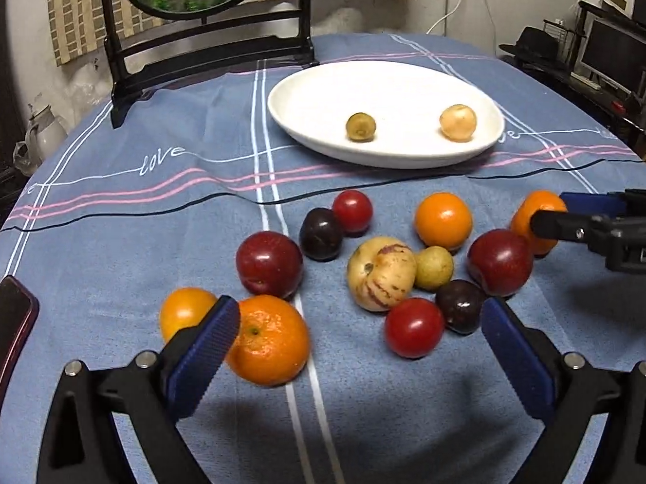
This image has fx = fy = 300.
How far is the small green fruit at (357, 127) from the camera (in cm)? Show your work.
Actual span ≈ 2.8 cm
Edge pixels: (345, 127), (376, 127)
Span in the image = 376 - 345 = 31 px
Depth = focal length * actual span / span in the image = 300 * 2.8 / 31 = 27.1 cm
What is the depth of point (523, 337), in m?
0.076
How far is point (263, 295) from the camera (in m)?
0.140
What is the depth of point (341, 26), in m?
1.011
